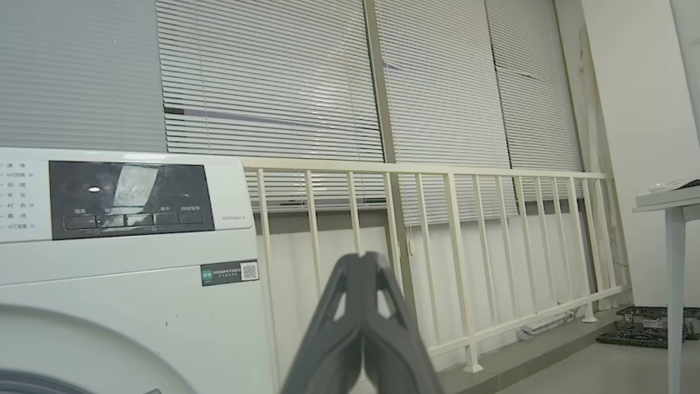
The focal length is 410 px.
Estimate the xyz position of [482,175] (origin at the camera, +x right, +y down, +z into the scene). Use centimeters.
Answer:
(57.9, -9.3, 175.9)

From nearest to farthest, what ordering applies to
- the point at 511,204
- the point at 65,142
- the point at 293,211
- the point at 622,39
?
the point at 65,142 < the point at 293,211 < the point at 511,204 < the point at 622,39

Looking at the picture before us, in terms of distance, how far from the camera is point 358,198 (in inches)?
58.19

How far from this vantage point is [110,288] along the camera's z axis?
1.315 feet

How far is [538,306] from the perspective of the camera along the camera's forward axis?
6.358 ft

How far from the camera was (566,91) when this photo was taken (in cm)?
248.9

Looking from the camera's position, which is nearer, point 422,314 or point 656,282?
point 422,314

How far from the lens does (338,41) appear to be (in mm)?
1630

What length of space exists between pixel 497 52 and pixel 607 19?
3.001 ft

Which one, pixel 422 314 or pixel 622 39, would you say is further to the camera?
pixel 622 39

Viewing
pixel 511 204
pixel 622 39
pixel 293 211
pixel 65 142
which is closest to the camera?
pixel 65 142

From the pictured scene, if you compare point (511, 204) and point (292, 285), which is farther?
point (511, 204)

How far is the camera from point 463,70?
2.007m

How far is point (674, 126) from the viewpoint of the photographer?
7.080 feet

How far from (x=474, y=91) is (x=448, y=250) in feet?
2.804

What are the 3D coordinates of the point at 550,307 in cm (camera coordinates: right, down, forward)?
(100.0, 55.5, 198.8)

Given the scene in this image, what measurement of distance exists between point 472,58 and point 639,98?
44.11 inches

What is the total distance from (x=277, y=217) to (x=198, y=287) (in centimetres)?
92.1

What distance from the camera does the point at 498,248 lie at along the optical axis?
72.51 inches

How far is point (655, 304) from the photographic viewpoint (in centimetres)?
223.1

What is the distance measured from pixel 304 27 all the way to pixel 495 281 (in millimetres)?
1342

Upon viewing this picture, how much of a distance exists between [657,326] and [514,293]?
0.806 meters

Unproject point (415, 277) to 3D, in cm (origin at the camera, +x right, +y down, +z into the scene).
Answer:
(25.7, 31.6, 158.8)
